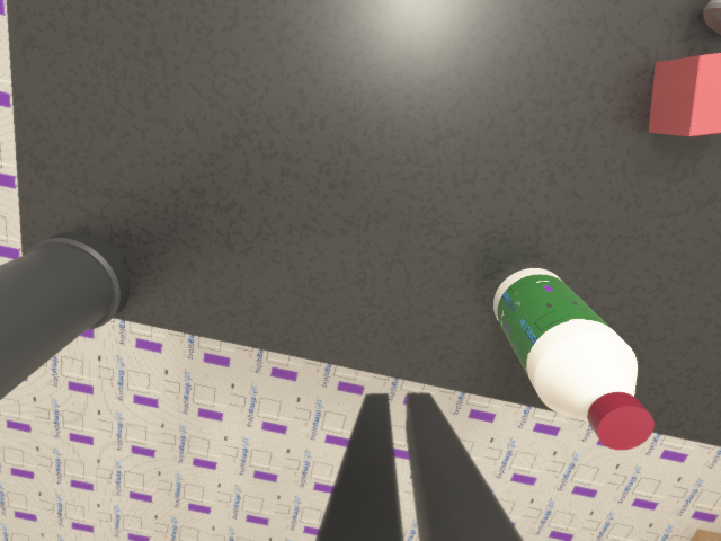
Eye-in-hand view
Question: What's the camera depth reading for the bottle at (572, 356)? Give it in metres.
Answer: 0.275

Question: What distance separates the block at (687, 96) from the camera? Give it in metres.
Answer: 0.298

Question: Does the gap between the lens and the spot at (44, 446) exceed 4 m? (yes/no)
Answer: No.

